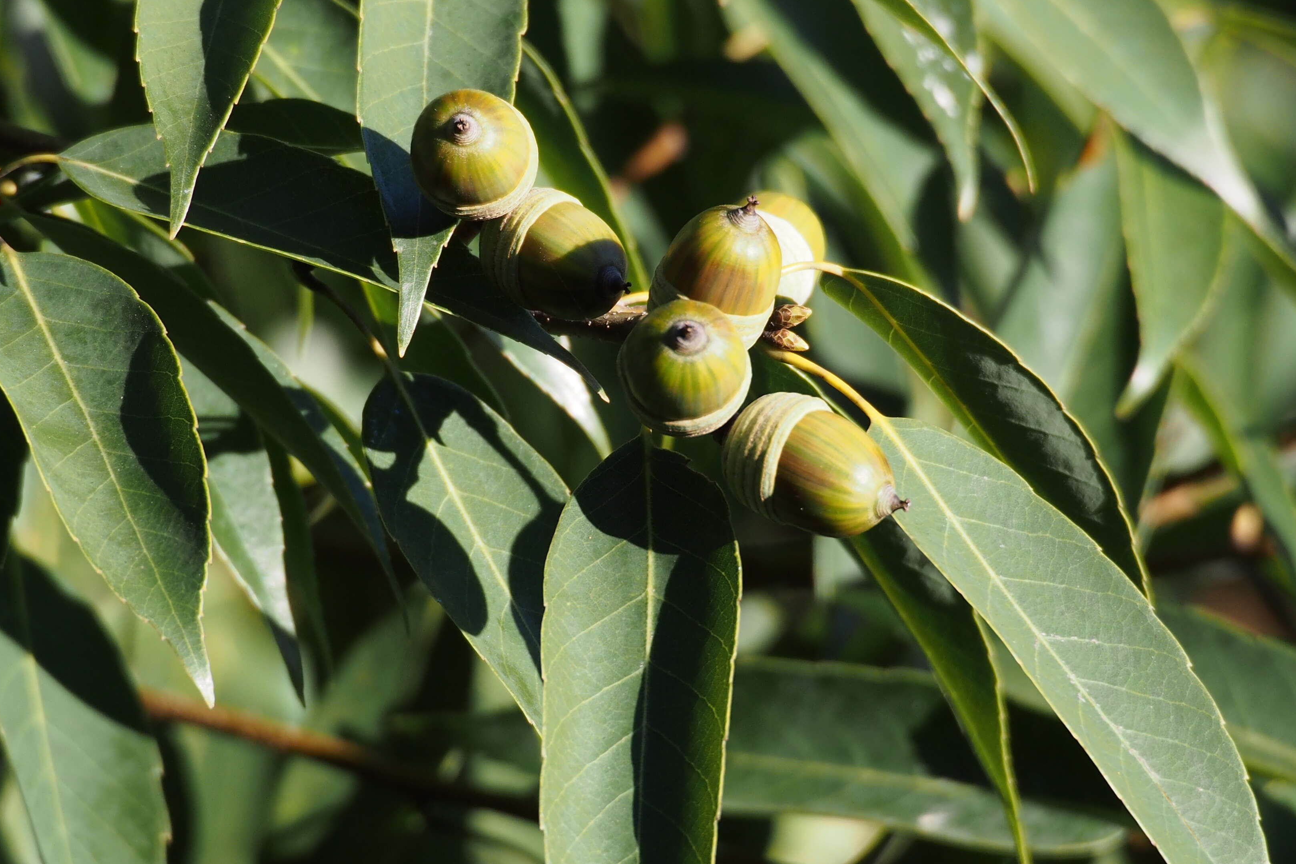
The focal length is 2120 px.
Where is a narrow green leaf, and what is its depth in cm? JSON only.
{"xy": [293, 218], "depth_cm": 20.2}
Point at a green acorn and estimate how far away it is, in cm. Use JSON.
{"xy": [807, 467], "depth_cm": 19.1}
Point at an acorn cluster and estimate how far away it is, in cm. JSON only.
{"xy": [676, 318], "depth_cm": 18.9}
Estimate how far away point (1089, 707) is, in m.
0.196
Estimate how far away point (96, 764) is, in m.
0.258
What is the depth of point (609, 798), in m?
0.195
